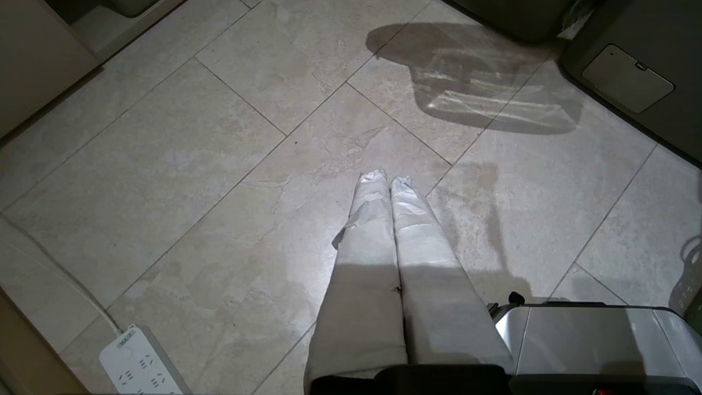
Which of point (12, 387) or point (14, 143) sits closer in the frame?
point (12, 387)

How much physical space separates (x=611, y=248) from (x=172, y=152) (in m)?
1.014

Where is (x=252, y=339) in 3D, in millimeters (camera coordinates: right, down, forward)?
(-197, 283, 731)

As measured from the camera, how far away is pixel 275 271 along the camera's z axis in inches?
30.52

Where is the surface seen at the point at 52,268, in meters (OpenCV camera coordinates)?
(-0.628, 0.149, 0.770)

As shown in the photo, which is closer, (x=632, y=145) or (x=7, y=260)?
(x=7, y=260)

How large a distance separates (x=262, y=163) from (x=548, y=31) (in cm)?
77.2

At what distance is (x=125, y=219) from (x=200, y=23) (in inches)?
21.26

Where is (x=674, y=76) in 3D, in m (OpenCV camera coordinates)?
(0.668, -0.250, 0.749)

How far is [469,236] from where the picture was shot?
2.649 feet

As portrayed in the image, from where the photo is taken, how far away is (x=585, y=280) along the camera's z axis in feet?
2.558

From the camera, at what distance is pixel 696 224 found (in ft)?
2.698

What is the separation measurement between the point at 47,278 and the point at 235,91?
573 mm

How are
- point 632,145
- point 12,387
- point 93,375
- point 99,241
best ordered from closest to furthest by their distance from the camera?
point 12,387
point 93,375
point 99,241
point 632,145

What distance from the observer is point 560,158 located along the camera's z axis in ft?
2.852

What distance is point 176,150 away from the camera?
2.799 ft

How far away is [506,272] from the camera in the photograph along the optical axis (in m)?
0.783

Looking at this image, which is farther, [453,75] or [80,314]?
[453,75]

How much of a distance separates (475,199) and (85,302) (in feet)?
2.819

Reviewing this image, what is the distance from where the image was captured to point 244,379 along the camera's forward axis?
0.708m

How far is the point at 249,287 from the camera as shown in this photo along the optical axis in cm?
76.3

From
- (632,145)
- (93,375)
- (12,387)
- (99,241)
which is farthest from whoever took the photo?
(632,145)

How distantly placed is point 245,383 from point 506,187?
69.4 cm
